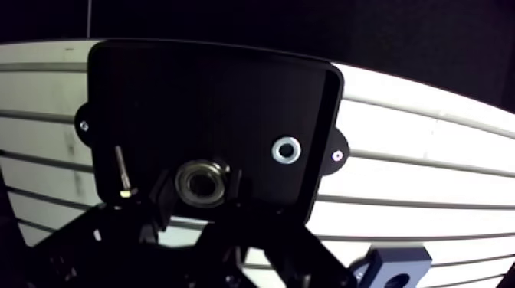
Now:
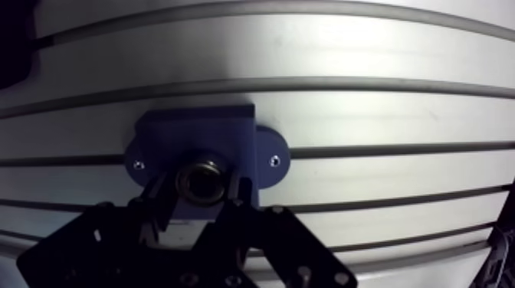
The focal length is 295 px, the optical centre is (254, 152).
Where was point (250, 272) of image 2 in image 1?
out of view
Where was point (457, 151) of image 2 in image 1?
[487, 260]
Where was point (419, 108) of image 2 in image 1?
[481, 245]
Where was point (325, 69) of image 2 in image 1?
[457, 232]
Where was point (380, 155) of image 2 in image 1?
[457, 265]
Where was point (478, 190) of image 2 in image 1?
[489, 276]
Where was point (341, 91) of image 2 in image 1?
[457, 240]
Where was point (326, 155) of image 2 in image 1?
[437, 266]
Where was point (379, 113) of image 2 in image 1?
[466, 248]
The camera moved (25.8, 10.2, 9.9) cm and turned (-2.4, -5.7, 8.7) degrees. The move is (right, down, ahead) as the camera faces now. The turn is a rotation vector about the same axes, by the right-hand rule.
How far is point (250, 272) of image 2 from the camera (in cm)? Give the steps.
Same point in image 1: out of view, so can't triangulate
Depth ≈ 26.3 cm
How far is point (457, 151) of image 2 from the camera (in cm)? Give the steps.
Same point in image 1: (487, 260)
Lens distortion: too large to triangulate
Depth ≈ 20.5 cm
